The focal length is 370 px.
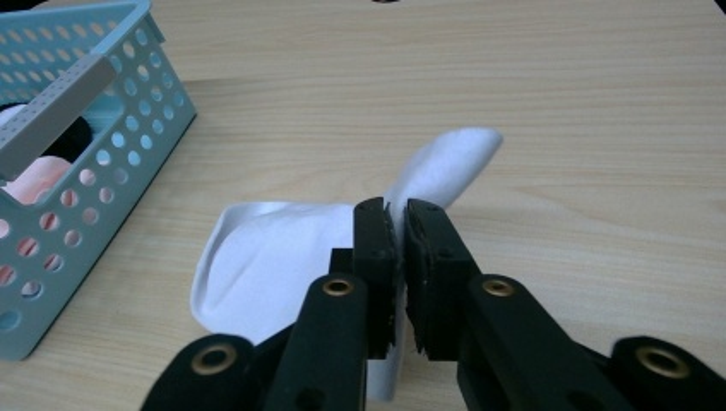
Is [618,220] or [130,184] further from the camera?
[130,184]

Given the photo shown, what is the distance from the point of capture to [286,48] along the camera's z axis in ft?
1.106

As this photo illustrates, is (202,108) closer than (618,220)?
No

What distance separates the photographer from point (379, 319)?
0.079 metres

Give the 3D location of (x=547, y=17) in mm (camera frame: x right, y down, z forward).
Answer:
(148, -150, 297)

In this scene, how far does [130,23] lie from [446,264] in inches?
9.27

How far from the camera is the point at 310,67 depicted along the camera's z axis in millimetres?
309

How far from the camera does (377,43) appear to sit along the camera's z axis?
0.316m

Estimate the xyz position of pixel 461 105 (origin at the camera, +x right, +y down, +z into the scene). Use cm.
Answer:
(6.6, -6.6, 24.8)

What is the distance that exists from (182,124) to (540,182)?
0.805 feet

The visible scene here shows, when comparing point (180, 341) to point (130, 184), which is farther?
point (130, 184)

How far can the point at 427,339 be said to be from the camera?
0.078m

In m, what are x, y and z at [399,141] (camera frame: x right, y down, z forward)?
(0.024, -0.040, 0.236)

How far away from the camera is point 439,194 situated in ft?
0.389

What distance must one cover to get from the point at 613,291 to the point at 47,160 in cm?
31.9

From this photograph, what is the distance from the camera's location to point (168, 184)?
248mm

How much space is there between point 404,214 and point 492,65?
21.0 centimetres

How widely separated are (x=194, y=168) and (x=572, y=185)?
23.2cm

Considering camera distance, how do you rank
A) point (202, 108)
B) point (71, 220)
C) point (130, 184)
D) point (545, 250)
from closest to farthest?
point (545, 250) < point (71, 220) < point (130, 184) < point (202, 108)

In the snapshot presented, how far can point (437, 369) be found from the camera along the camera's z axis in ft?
0.488

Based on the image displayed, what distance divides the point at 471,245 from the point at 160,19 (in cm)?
45.3

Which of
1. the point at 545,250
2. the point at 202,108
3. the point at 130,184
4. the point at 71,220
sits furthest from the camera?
the point at 202,108

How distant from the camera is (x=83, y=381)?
0.171 m
